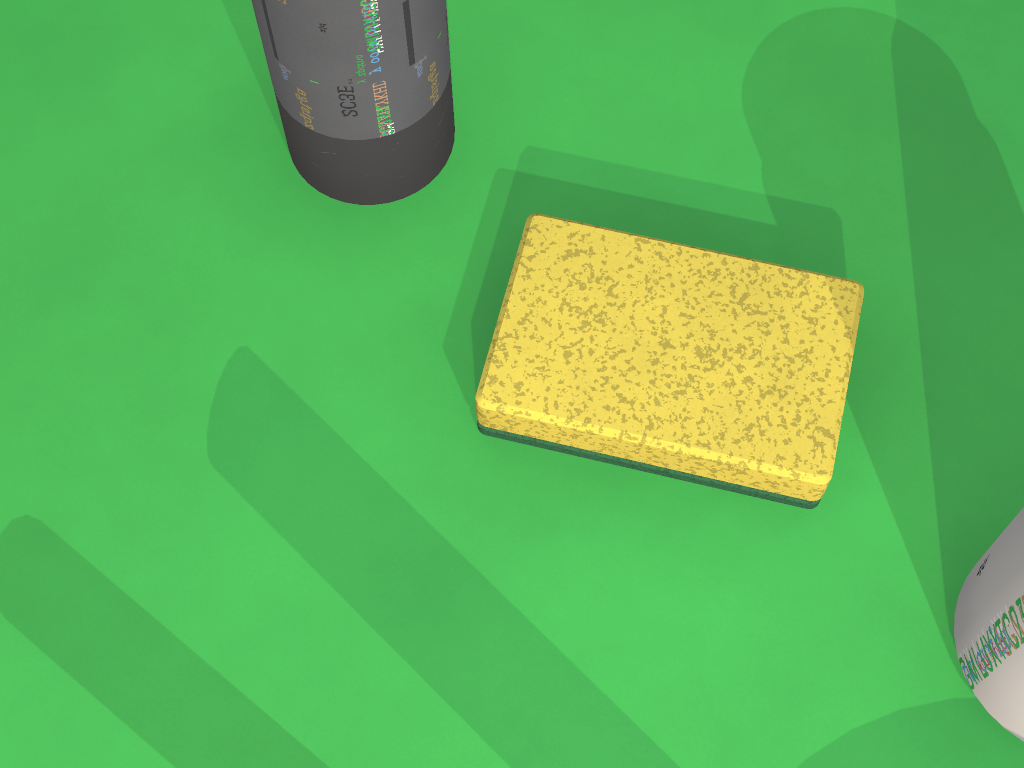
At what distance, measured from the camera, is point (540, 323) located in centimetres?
48.7

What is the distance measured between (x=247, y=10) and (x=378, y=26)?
0.459ft

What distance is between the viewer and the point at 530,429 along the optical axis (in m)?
0.482

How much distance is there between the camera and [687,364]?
48.0 cm

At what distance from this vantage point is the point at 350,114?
0.485m

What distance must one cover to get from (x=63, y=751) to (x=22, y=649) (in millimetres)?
35

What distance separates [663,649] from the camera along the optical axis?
1.528 feet

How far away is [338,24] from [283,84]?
0.160 feet

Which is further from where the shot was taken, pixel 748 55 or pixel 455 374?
pixel 748 55

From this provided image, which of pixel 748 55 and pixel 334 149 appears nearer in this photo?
pixel 334 149

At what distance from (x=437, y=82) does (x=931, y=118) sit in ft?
0.599

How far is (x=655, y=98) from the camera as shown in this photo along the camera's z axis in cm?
55.3

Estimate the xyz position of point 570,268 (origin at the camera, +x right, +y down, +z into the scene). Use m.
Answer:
(0.019, -0.037, 0.495)

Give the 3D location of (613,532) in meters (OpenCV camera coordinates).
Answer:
(0.032, 0.047, 0.482)

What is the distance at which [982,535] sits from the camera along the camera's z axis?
0.481m

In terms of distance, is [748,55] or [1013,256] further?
[748,55]

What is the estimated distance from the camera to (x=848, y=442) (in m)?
0.495
